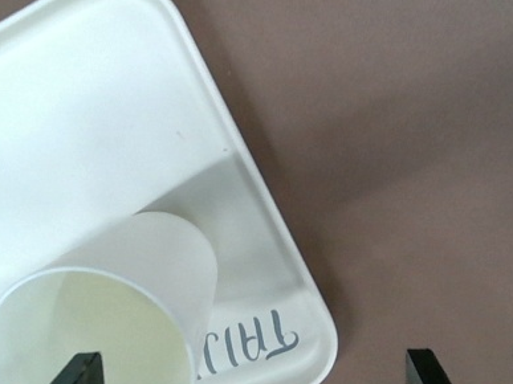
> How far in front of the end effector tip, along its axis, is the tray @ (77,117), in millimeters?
85 mm
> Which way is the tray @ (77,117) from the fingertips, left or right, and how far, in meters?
Left 0.086 m
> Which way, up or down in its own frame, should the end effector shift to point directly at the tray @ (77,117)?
Up
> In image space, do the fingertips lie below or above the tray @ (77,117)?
Below
